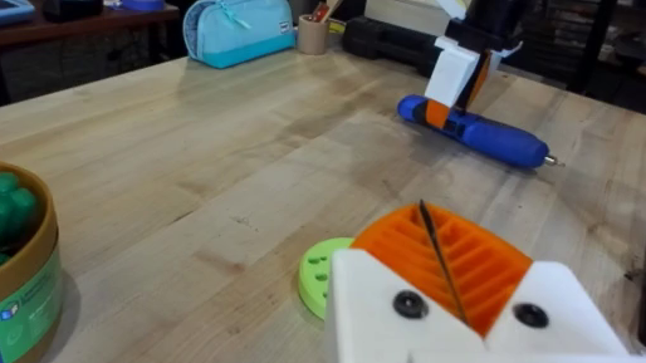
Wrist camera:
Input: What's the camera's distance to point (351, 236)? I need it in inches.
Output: Around 17.1 inches.
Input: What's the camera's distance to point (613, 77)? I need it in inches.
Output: Around 57.1 inches.
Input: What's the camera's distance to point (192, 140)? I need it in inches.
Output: Around 21.1 inches.
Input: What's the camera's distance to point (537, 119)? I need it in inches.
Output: Around 28.1 inches.
